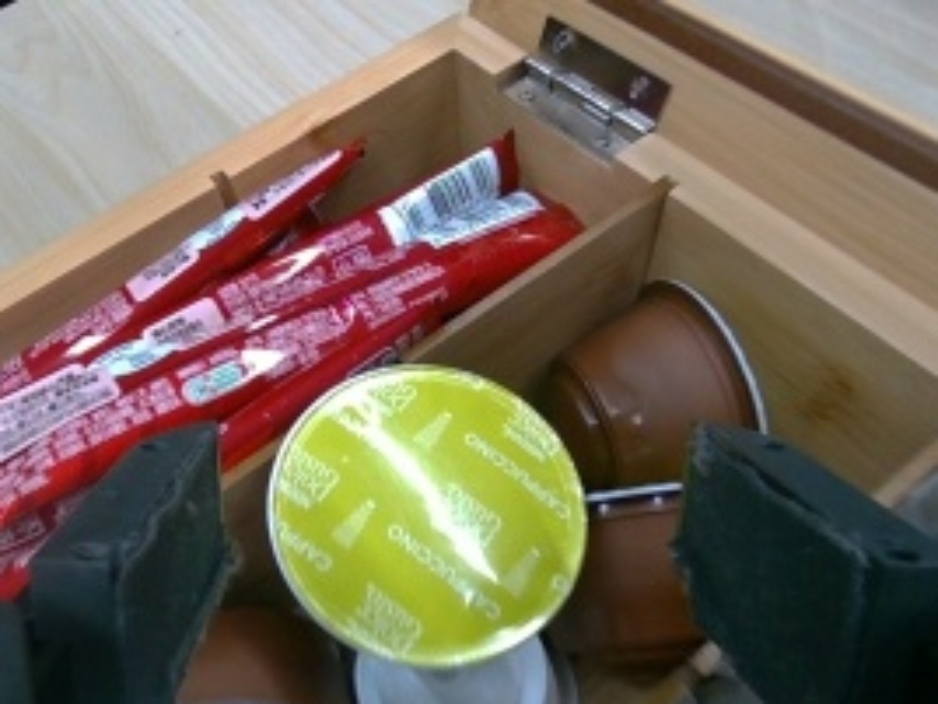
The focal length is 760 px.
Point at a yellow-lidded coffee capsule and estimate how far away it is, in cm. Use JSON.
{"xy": [425, 495], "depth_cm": 12.6}
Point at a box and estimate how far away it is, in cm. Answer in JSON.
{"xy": [901, 306], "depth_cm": 13.4}
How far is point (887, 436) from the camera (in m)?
0.14
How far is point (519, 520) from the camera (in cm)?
12.5
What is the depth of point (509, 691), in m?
0.14
